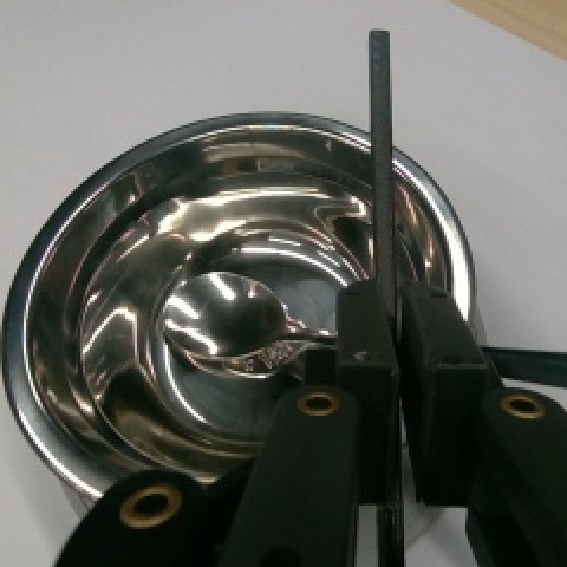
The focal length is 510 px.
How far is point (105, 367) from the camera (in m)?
0.167
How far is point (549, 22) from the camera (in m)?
0.328
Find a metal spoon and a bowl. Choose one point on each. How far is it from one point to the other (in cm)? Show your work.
Metal spoon: at (230, 322), depth ≈ 19.1 cm
Bowl: at (29, 355), depth ≈ 14.4 cm
Gap across the image ≈ 4.8 cm
Depth gap = 19.1 − 14.4 = 4.7 cm
Total distance = √(gap across the image² + depth gap²) = √(4.8² + 4.7²) = 6.7 cm
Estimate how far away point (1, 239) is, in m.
0.229
